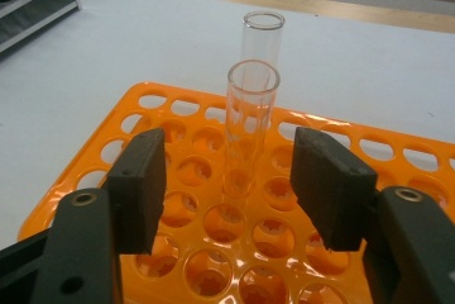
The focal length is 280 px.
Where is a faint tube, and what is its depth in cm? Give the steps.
Position in the image: (242, 164)
Endpoints: (225, 193), (258, 60)
Size in the image = sqrt((258 - 225)^2 + (193 - 60)^2) = 137 px
True size: about 6.3 cm
Distance = focal length * true size / size in the image = 280 * 6.3 / 137 = 12.9 cm
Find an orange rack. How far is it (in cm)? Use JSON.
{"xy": [240, 252], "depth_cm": 11.5}
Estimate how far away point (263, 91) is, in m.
0.118
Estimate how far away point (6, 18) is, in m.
0.283
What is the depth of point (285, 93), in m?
0.252
